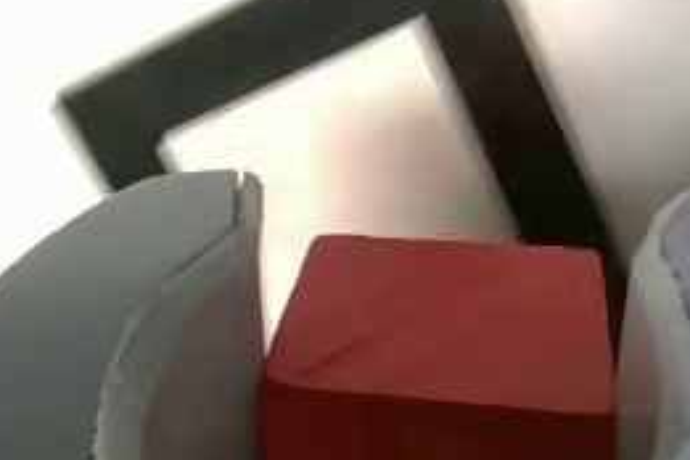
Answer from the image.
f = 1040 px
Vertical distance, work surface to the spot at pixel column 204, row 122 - 0 mm
